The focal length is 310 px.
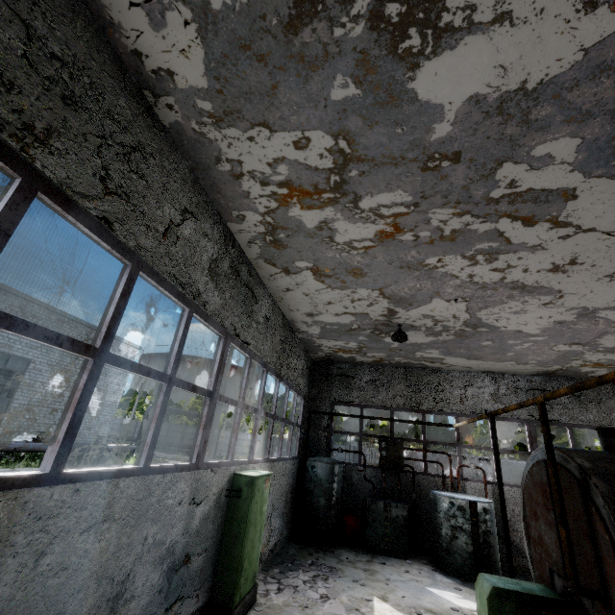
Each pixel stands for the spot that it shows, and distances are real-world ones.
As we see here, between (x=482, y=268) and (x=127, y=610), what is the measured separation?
778cm

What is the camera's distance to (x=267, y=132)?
4070 millimetres

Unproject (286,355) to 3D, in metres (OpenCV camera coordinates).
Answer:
(-0.69, 1.59, 10.30)

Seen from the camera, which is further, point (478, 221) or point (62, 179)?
point (478, 221)

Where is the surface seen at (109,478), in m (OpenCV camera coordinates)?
(-2.24, 1.93, 3.47)

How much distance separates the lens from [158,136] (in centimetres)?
404

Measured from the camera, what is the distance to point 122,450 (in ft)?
91.5

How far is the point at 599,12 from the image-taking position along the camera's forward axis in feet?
8.77

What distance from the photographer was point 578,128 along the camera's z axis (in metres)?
3.58

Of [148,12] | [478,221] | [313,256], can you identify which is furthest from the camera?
[313,256]

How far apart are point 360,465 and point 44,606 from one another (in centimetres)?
1167

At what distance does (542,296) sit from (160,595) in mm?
9055

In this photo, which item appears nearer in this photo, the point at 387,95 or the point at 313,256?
the point at 387,95

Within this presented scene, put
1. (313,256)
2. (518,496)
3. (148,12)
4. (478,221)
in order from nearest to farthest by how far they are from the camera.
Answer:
(148,12) → (478,221) → (313,256) → (518,496)

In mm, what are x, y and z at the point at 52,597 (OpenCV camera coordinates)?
(-2358, 2678, 2842)

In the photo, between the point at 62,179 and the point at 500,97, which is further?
the point at 500,97

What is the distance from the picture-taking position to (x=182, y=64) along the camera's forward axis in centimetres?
344

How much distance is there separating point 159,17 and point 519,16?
339 cm

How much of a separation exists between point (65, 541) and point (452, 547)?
1108cm

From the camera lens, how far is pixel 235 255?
251 inches

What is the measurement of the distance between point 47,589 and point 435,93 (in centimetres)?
625

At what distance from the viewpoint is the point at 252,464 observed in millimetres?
7566

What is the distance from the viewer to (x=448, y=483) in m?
11.9
